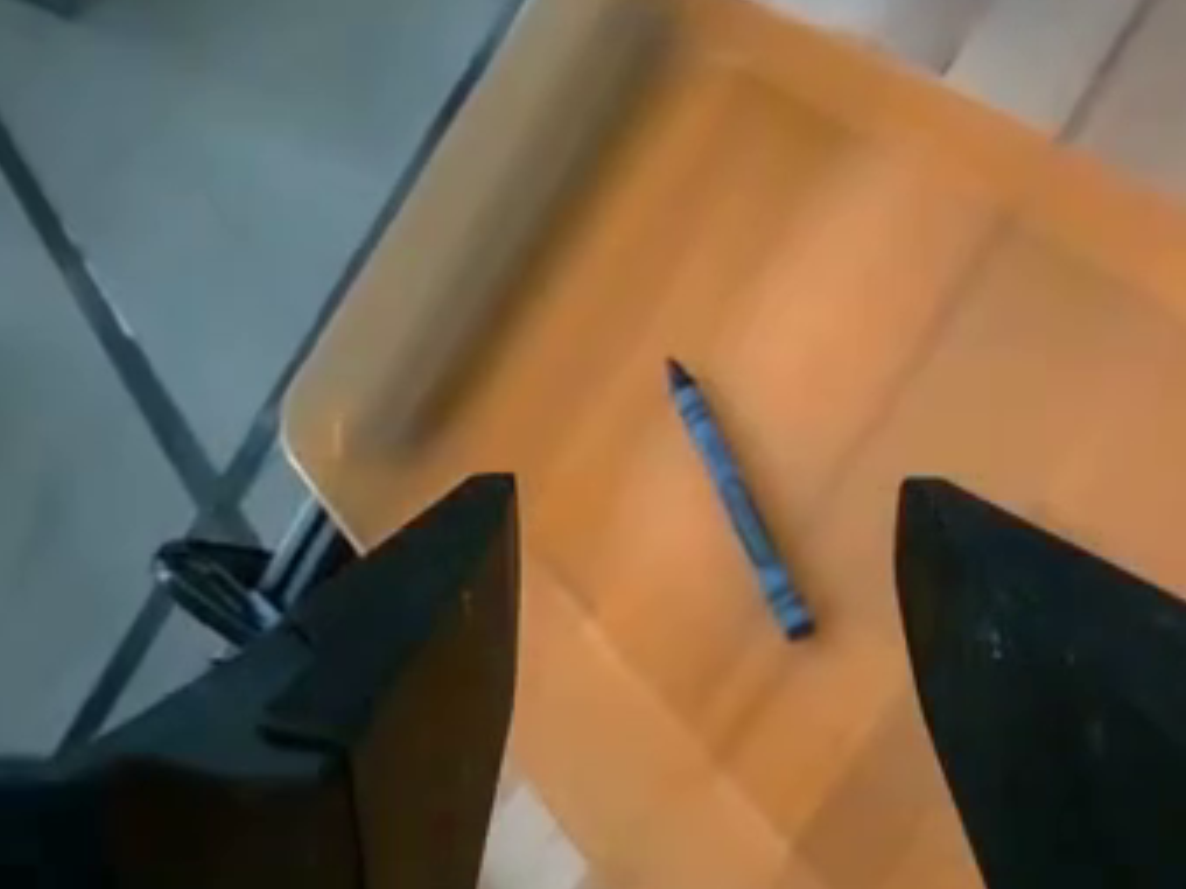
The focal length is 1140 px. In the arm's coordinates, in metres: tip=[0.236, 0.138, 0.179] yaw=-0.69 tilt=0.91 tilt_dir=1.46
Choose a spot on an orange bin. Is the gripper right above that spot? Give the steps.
Orange bin: pixel (1058, 264)
Spot straight below the gripper: (1140, 667)
Offset right in the image ≈ -0.003 m
Offset up in the image ≈ 0.098 m
Image right, in the arm's axes = (cos(yaw), sin(yaw)) = (cos(-0.69), sin(-0.69)) = (0.771, -0.637)
Image up, in the arm's axes = (-sin(yaw), cos(yaw)) = (0.637, 0.771)
Move = offset right × image right + offset up × image up = -0.003 × (0.771, -0.637) + 0.098 × (0.637, 0.771) = (0.060, 0.077) m
Target = tip + move = (0.236, 0.138) + (0.060, 0.077) = (0.296, 0.215) m
Distance to move = √(0.060² + 0.077²) = 0.098 m
Lined up (within 0.02 m)? 0.098 ≥ 0.02, so no
